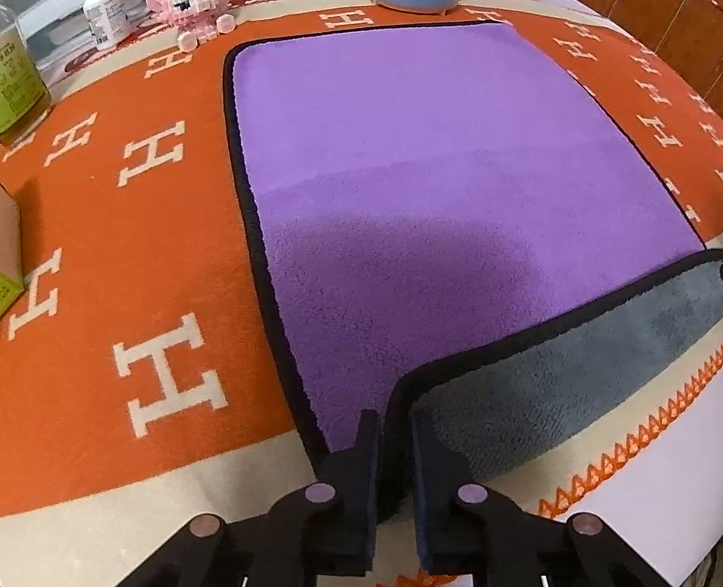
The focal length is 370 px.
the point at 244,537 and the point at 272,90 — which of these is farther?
the point at 272,90

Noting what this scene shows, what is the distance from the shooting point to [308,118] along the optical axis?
20.4cm

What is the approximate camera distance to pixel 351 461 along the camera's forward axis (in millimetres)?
89

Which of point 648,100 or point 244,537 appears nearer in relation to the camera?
point 244,537

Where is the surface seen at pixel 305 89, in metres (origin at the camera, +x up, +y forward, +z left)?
(0.136, 0.219, 0.039)

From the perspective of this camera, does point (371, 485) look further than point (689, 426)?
No

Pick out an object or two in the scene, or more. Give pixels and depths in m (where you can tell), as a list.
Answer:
- pink toy (189, 2)
- grey underside (559, 377): 0.137 m
- purple towel (438, 173): 0.188 m

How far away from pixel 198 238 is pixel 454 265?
0.123m

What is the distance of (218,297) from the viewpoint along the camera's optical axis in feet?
0.514

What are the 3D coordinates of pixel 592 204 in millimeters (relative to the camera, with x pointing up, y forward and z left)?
(57, 189, -137)

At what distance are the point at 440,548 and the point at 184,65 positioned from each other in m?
0.363

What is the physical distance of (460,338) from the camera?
147 mm

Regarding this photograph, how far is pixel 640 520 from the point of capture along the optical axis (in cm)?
11.3

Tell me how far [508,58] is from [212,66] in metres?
0.250

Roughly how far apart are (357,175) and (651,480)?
0.214 meters

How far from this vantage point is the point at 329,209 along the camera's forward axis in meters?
0.174

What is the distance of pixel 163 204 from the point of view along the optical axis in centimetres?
18.1

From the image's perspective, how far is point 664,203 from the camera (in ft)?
0.652
